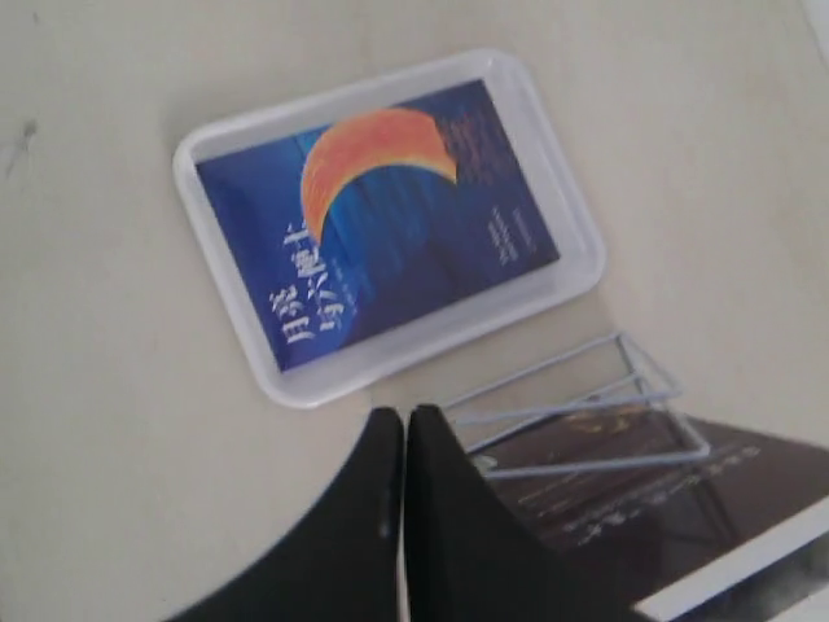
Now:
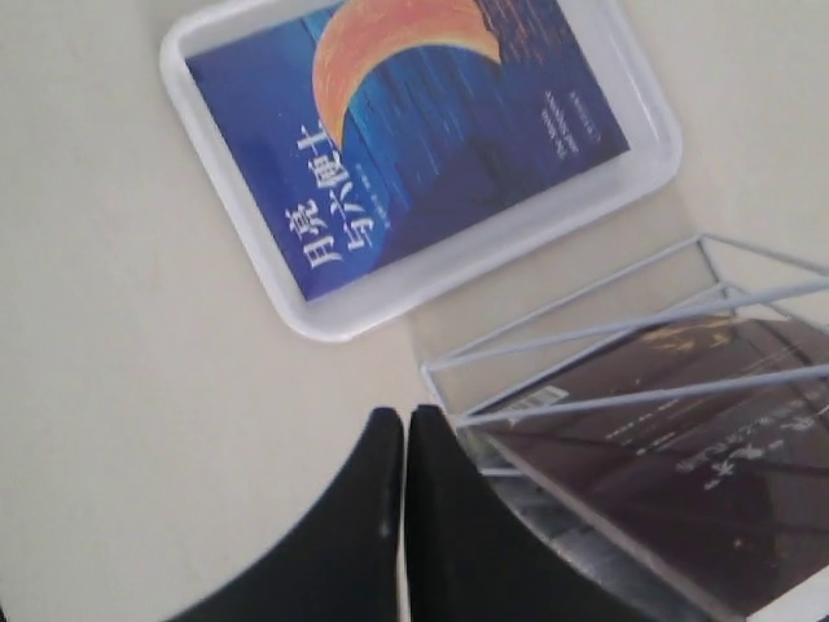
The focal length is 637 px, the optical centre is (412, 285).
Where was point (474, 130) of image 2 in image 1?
[432, 235]
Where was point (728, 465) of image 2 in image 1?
[598, 528]
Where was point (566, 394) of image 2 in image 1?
[496, 463]
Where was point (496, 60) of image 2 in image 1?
[453, 180]
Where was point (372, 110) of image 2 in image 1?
[348, 215]
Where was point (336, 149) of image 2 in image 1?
[316, 245]
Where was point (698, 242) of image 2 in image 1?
[617, 339]
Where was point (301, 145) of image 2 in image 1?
[287, 240]
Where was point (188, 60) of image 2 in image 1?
[198, 165]
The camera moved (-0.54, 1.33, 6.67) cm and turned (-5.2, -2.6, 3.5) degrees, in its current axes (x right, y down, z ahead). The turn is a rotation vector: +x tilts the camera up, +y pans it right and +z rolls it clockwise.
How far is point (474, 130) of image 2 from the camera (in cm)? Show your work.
Match in image 1: (432, 235)
Lens distortion: small
Corrected for the turn = (432, 235) rotated by (5.2, 2.6, -3.5) degrees = (456, 174)
Shift in y = 174 − 130 = 44 px
Pixels from centre = 174 − 285 = -111 px
Depth = (focal length × move down − pixels from centre × move ahead) ÷ shift = (637 × 1.33 − (-111) × 6.67) ÷ 44 = (847.21 − (-740.37)) ÷ 44 = 1587.58 ÷ 44 = 36.1 cm
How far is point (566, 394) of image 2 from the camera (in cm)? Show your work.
Match in image 1: (496, 463)
Lens distortion: small
Corrected for the turn = (496, 463) rotated by (5.2, 2.6, -3.5) degrees = (532, 397)
Shift in x = 532 − 566 = -34 px
Pixels from centre = 532 − 412 = 120 px
Depth = (focal length × move right − pixels from centre × move ahead) ÷ shift = (637 × (-0.54) − 120 × 6.67) ÷ (-34) = (-343.98 − 800.4) ÷ (-34) = -1144.38 ÷ (-34) = 33.7 cm
